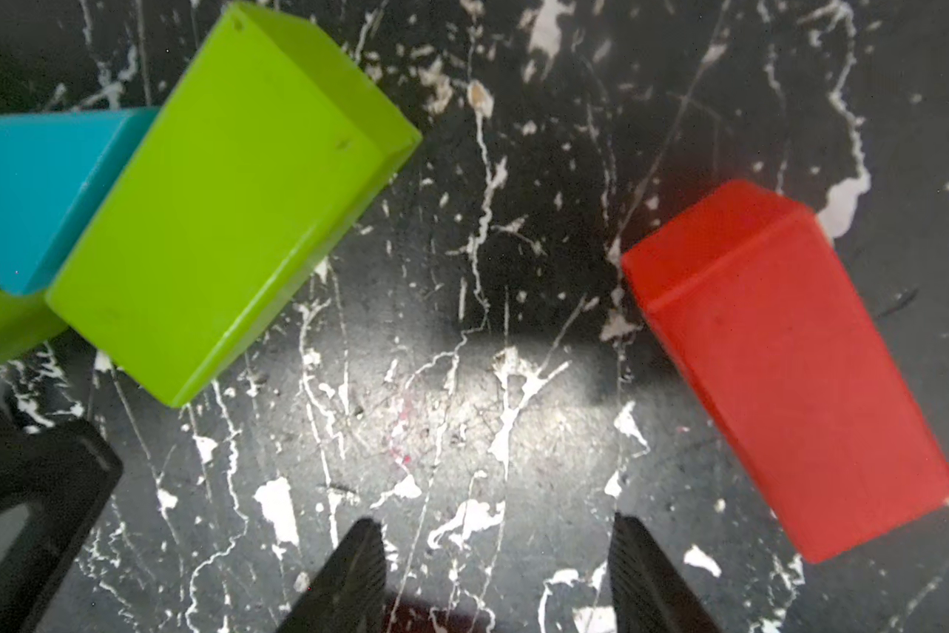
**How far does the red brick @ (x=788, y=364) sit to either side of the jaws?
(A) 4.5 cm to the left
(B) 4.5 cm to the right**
B

